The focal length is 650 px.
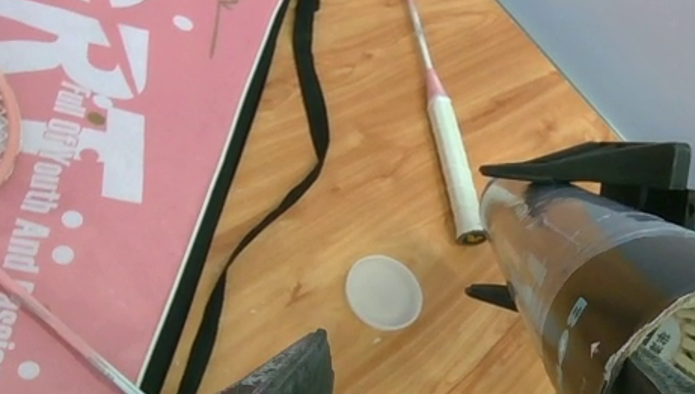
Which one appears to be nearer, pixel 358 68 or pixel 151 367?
pixel 151 367

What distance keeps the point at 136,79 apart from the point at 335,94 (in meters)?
0.18

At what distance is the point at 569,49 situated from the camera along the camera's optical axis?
2.918ft

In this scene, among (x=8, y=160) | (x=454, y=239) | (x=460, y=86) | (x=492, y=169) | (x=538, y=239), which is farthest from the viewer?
(x=460, y=86)

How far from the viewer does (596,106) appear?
0.89 metres

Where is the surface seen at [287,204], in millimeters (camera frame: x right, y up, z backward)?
(-45, -7, -538)

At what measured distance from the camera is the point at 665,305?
12.0 cm

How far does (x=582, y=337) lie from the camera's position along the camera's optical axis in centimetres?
14.2

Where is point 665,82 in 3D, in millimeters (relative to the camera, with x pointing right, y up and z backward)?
(414, 153, -810)

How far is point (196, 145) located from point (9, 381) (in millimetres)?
212

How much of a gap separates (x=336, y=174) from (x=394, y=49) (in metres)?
0.20

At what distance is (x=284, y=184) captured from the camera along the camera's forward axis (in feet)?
1.83

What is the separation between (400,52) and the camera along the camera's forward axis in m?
0.72

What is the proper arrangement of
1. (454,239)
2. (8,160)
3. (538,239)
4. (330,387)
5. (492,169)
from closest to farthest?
(330,387)
(538,239)
(492,169)
(8,160)
(454,239)

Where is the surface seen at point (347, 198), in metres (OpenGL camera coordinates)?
(0.002, -0.002, -0.576)

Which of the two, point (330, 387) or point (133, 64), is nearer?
point (330, 387)

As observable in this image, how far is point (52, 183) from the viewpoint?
464mm

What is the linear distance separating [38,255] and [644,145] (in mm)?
361

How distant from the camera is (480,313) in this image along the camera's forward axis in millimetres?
559

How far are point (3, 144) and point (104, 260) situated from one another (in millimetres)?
98

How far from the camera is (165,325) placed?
1.457 feet

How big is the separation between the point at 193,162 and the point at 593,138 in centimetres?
49.1
